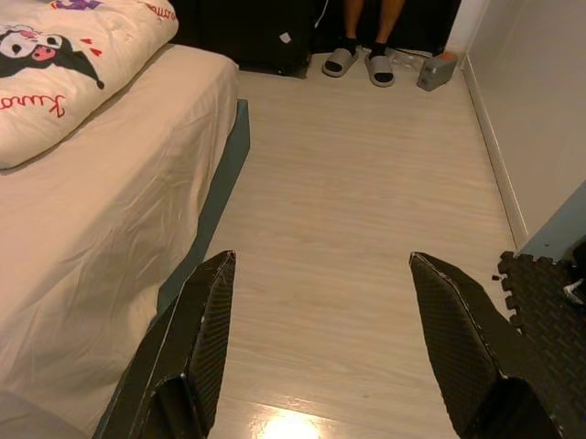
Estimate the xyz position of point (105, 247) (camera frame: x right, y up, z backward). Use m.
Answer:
(-0.287, -0.047, -0.572)

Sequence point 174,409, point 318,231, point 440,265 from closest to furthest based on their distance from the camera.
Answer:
point 174,409 < point 440,265 < point 318,231

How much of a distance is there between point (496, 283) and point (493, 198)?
0.334 meters

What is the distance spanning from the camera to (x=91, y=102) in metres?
0.745

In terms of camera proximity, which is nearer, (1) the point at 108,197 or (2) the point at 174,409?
(2) the point at 174,409

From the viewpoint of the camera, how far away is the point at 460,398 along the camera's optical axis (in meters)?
0.079

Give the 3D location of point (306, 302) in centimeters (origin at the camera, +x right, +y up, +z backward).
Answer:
(3.2, -21.8, -95.4)

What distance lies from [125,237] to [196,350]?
1.965ft

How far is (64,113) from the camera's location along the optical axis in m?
0.689

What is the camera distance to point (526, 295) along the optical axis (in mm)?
972

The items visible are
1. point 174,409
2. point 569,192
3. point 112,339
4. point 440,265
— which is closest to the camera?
point 174,409

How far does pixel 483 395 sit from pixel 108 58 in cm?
92.3

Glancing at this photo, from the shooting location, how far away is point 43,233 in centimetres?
53.7

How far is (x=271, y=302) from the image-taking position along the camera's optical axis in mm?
950

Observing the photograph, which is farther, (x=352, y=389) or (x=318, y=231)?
(x=318, y=231)

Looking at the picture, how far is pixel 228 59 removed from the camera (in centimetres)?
100.7

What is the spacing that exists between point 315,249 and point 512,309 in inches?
20.83

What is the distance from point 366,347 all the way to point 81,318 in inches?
24.14

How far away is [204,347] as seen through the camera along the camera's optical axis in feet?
0.254

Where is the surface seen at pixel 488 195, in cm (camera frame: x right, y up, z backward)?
(63.7, 7.0, -122.8)

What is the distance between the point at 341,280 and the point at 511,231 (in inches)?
21.77

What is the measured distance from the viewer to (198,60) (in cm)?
97.4

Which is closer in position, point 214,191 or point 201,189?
point 201,189
